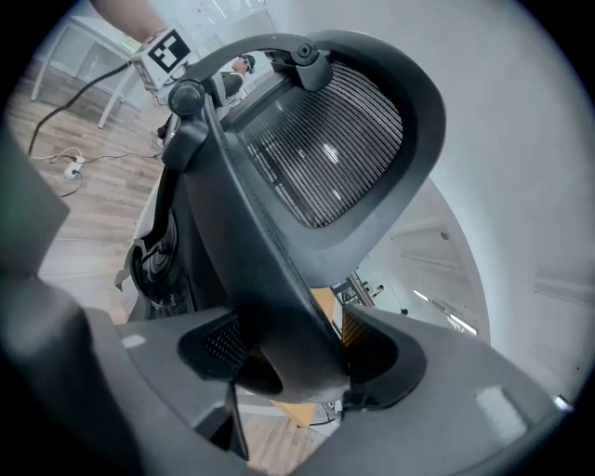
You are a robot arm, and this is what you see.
(1) Find the depth of the point at <176, 224>. Give it in cm. Roughly is fine.
Solution: approx. 26 centimeters
